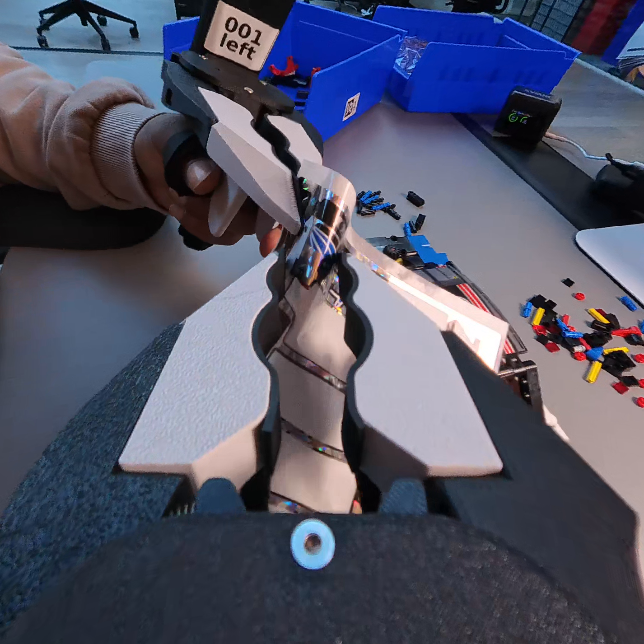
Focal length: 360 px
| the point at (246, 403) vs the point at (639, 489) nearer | point at (246, 403) |
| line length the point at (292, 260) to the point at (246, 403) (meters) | 0.073 |
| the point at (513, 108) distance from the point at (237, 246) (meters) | 0.499 |
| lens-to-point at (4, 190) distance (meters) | 0.318 |
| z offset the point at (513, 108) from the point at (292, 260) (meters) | 0.402 |
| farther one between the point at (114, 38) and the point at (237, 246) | point at (114, 38) |
